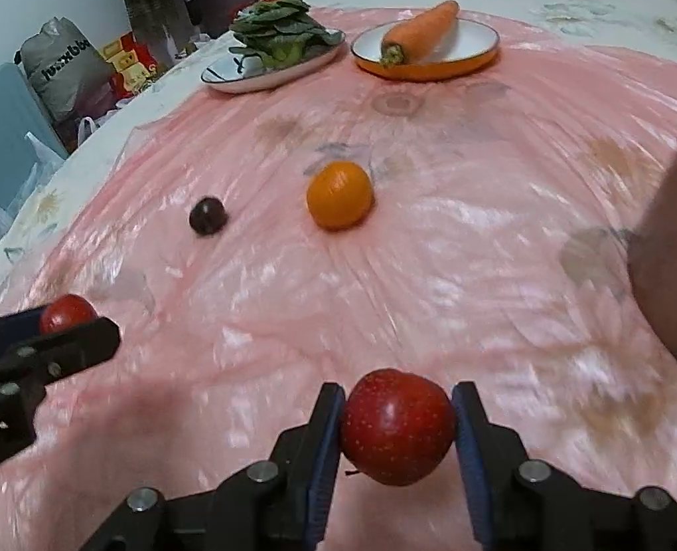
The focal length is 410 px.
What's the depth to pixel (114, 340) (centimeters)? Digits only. 15.3
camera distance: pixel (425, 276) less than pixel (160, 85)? yes
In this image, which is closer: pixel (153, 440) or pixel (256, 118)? pixel (153, 440)
